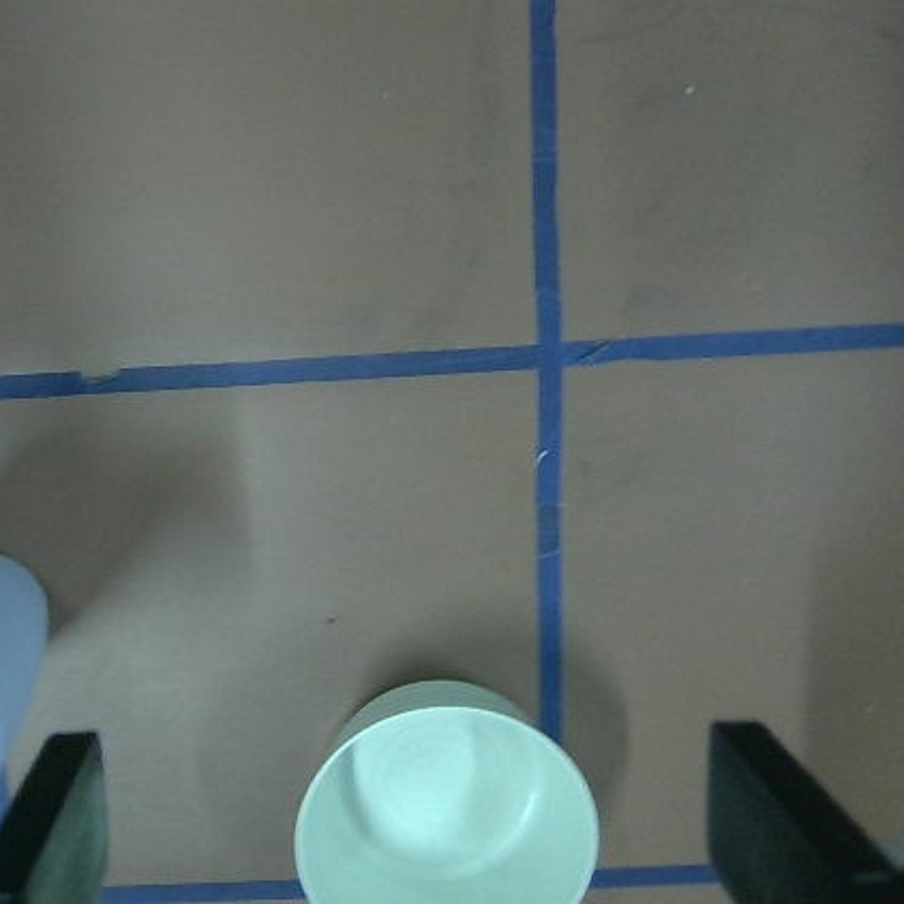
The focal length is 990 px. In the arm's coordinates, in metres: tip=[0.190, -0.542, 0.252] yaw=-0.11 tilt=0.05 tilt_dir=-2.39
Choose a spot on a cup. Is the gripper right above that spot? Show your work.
Cup: at (442, 802)
Spot straight below the gripper: (377, 451)
Gap right in the picture ≈ 0.027 m
Gap up in the picture ≈ -0.160 m
Picture right, in the arm's axes = (cos(yaw), sin(yaw)) = (cos(-0.11), sin(-0.11)) = (0.994, -0.110)
Picture up, in the arm's axes = (-sin(yaw), cos(yaw)) = (0.110, 0.994)
Move = gap right × picture right + gap up × picture up = 0.027 × (0.994, -0.110) + (-0.160) × (0.110, 0.994) = (0.009, -0.162) m
Goal = tip + move = (0.190, -0.542) + (0.009, -0.162) = (0.199, -0.704) m
Distance to move = √(0.009² + (-0.162)²) = 0.162 m
Lined up (within 0.02 m)? 0.162 ≥ 0.02, so no
